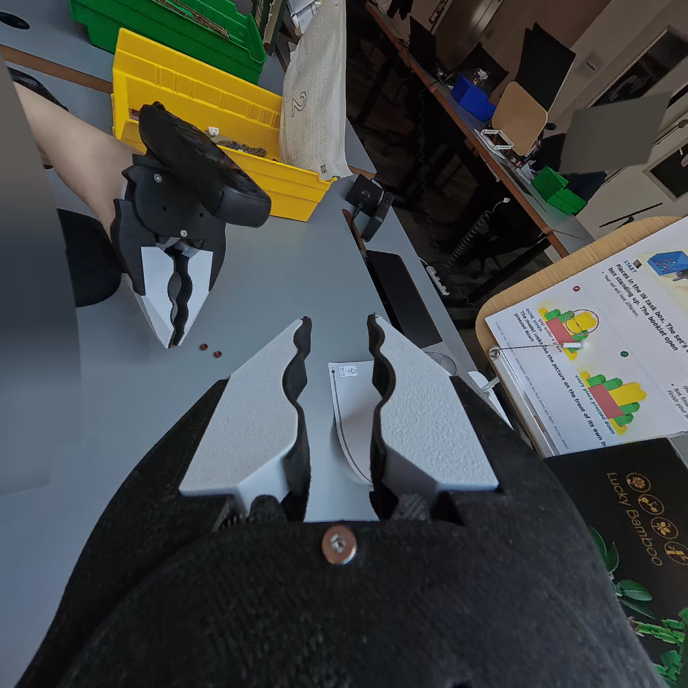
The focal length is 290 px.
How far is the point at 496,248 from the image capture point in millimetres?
2284

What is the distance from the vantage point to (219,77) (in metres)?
0.47

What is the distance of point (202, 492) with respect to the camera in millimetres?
62

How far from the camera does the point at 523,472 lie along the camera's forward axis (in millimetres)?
66

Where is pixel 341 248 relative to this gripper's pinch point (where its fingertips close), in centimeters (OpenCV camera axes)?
(-0.3, -17.3, 40.9)

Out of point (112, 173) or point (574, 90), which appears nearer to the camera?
point (112, 173)

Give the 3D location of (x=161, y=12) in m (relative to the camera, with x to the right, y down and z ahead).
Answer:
(-0.297, -0.541, 0.471)

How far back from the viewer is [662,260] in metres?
0.30

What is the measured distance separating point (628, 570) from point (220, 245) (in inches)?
16.35

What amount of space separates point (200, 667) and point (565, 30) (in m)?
6.11

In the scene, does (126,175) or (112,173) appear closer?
(126,175)

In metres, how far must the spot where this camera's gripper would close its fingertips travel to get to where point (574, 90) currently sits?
5.51

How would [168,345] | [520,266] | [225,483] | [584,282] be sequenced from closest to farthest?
[225,483], [168,345], [584,282], [520,266]

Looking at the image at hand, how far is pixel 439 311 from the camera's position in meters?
0.62

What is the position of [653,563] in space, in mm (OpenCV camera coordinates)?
(206, 146, 192)

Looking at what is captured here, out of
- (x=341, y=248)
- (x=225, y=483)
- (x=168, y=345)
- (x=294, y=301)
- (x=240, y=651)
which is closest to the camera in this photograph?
(x=240, y=651)

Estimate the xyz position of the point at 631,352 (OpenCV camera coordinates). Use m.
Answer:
(0.304, 0.009, 0.305)

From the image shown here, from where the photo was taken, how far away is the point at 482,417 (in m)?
0.08

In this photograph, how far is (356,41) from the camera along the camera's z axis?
345.6 centimetres

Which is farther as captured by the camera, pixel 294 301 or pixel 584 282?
pixel 294 301

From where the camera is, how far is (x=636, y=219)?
3.24 m

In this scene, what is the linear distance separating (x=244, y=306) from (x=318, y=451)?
8.43 inches

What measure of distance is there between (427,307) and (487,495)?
0.57 metres

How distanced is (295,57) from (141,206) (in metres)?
0.48

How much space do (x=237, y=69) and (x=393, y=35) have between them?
88.58 inches

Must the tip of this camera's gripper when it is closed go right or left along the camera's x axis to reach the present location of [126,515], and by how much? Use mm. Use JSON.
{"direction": "left", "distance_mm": 42}

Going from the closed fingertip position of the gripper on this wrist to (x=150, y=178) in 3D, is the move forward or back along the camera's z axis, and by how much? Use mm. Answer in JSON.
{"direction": "forward", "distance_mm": 59}
